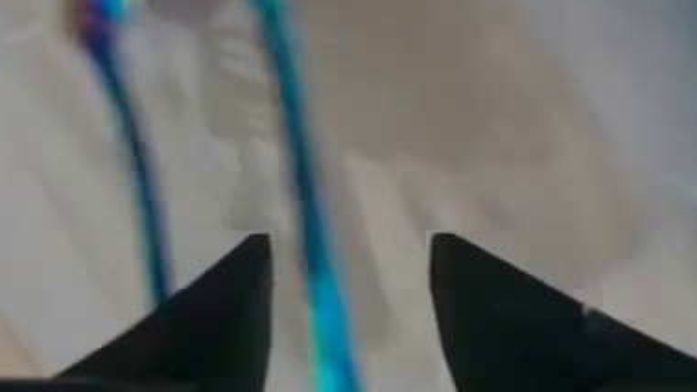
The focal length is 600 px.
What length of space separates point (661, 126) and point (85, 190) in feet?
0.534

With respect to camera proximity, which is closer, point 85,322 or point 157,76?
point 157,76

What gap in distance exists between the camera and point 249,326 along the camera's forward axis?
0.077 m

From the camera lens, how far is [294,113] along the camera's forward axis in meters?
0.164

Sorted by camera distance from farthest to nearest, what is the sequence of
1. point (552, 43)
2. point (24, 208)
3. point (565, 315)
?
1. point (24, 208)
2. point (552, 43)
3. point (565, 315)

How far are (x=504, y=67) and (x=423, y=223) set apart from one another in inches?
1.92

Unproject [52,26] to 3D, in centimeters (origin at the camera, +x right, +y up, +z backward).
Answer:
(-8.3, 4.8, -15.8)

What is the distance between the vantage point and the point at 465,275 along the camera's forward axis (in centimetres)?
9.1

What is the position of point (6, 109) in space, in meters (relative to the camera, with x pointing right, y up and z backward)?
(-0.101, 0.025, -0.166)

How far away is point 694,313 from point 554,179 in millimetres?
58

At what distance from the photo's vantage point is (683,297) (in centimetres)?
17.8

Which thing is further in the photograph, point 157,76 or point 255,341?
point 157,76

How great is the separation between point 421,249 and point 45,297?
120 mm

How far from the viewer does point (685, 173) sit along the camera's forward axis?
6.53 inches

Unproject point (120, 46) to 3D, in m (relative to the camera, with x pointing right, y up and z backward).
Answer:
(-0.064, 0.042, -0.159)

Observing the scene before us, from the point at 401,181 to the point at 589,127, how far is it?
0.170 feet

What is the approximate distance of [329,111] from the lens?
16.3cm

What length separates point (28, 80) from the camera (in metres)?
0.163

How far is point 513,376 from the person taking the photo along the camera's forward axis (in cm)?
7.9

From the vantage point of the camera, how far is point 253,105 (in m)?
0.164

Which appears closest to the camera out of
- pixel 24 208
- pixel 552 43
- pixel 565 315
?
pixel 565 315
